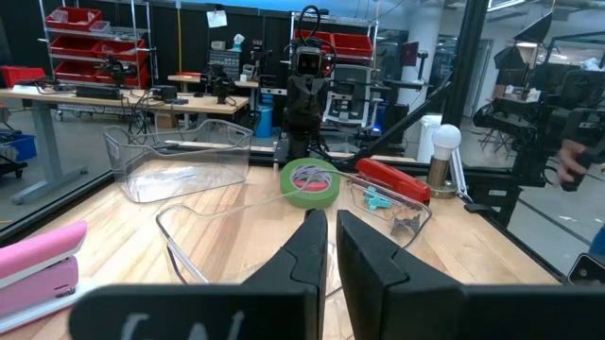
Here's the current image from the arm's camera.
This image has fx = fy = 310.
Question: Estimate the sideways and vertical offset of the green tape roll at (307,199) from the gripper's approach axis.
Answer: left: 0.7 centimetres; down: 17.6 centimetres

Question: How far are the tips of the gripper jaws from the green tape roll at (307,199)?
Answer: 43.7 centimetres

